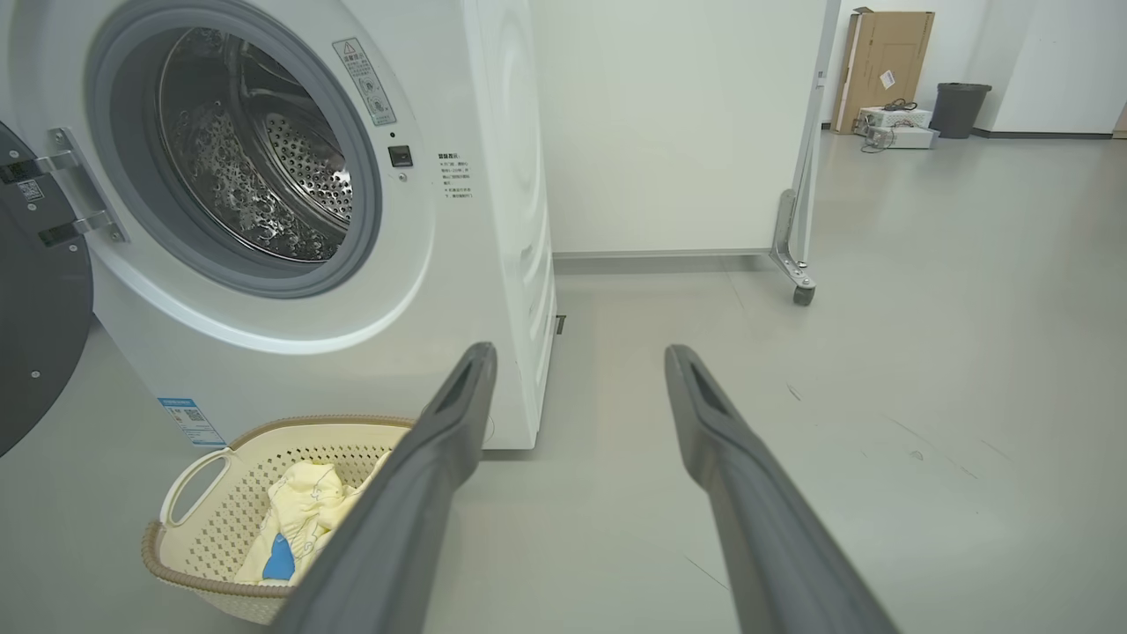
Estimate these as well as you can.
Prompt: Where in the image can you see a cardboard box? Answer none if you can't see it.
Response: <880, 62>

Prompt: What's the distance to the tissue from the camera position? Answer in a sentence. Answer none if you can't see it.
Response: none

Prompt: Is a dark bin visible? Write 1 for yes and 0 for no.
Response: 1

